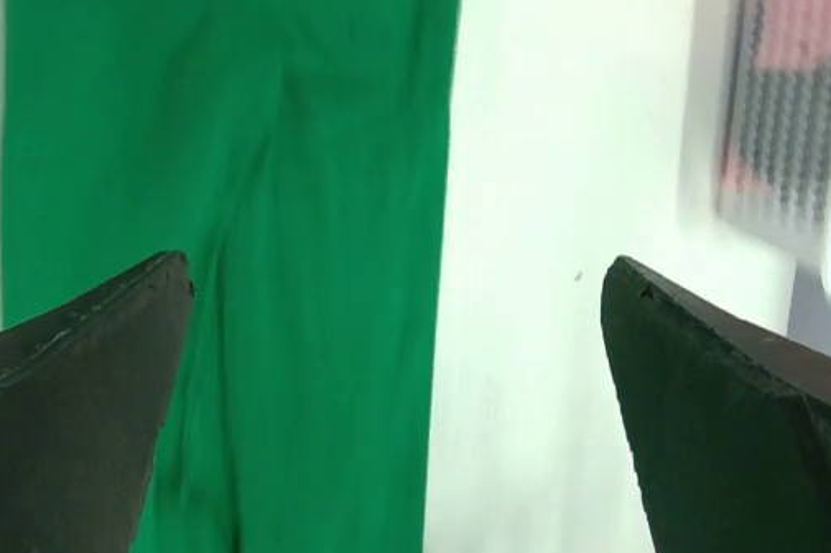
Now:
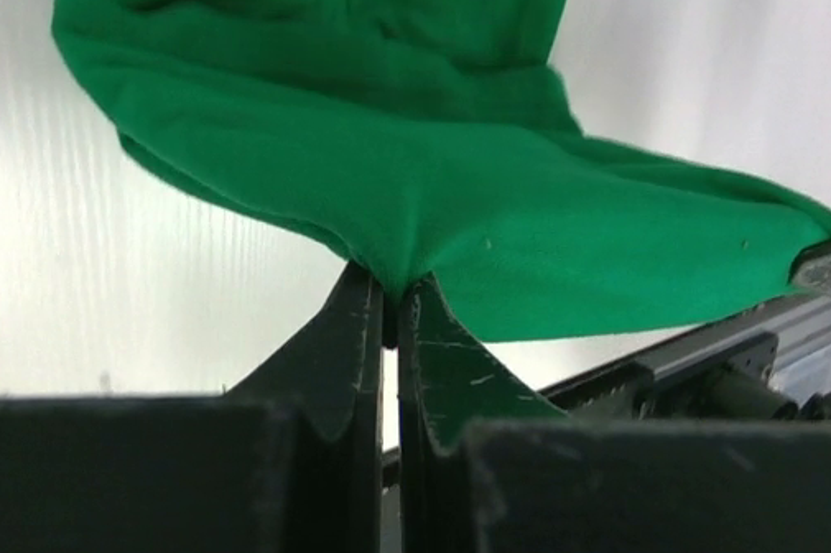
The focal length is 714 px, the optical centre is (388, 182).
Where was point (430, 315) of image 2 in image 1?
on the gripper
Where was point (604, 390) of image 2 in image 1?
out of view
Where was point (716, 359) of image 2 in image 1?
out of view
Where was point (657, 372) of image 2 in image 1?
out of view
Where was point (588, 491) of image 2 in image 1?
on the gripper
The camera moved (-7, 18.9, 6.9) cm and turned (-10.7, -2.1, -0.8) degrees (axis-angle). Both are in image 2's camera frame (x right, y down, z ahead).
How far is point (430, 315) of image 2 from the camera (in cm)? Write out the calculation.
Match in image 1: it moves with the camera, so can't triangulate
Estimated depth ≈ 10.8 cm
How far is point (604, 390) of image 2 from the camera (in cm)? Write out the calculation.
Match in image 1: out of view, so can't triangulate
Estimated depth ≈ 50.3 cm
